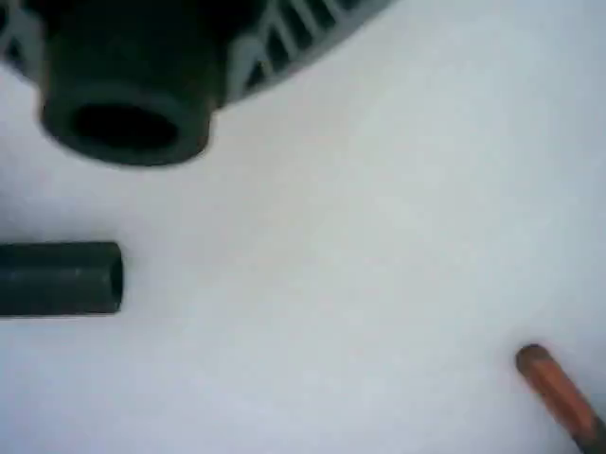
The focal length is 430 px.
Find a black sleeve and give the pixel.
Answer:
(124, 117)

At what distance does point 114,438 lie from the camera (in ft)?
0.610

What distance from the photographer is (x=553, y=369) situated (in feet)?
0.631

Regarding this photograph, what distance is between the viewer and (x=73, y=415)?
0.624 ft

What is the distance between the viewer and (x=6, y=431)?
18.4 cm

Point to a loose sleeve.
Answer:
(57,276)
